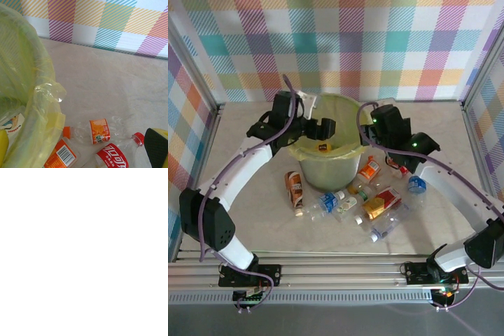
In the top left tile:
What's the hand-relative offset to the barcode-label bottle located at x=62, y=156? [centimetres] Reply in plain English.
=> 2.6 centimeters to the left, 18.6 centimeters down and 12.0 centimeters forward, gripper frame.
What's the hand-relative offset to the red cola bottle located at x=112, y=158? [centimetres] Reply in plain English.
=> 8.0 centimeters to the right, 19.9 centimeters down and 12.5 centimeters forward, gripper frame.
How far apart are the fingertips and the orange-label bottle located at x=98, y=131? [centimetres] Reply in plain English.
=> 25.0 centimeters away.
